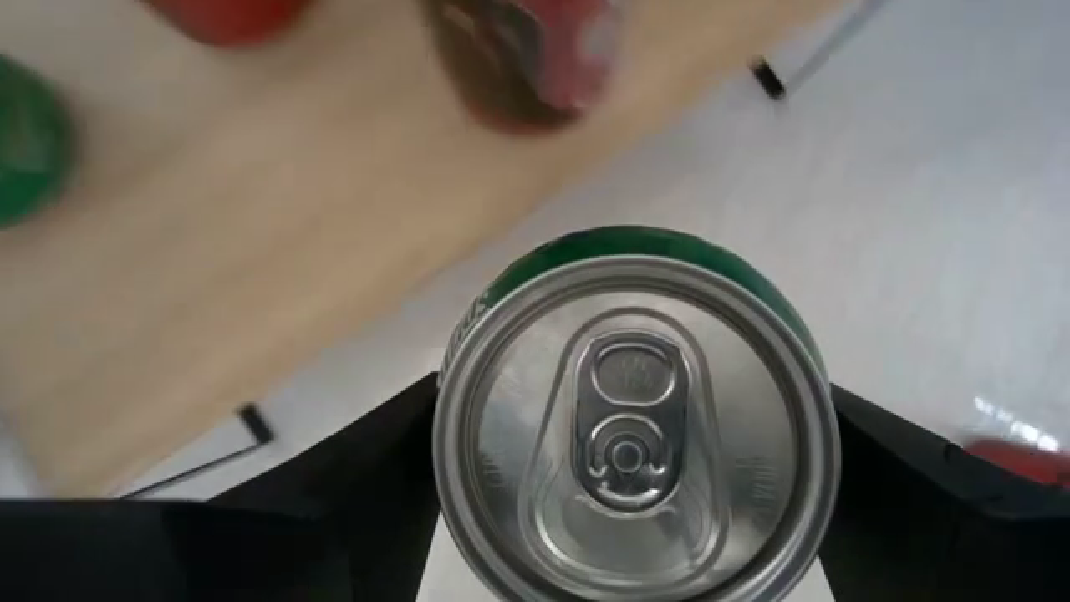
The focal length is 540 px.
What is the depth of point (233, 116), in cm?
20.3
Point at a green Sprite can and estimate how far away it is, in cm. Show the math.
Pixel: (637, 442)
Opposite edges: (437, 412), (833, 415)
Size in the image = √((833 - 437)² + (415 - 412)²) = 396 px
Real size ≈ 5.8 cm
Depth = focal length · real size / size in the image = 540 · 5.8 / 396 = 7.9 cm
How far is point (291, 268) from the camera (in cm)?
20.2
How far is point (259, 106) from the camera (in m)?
0.203
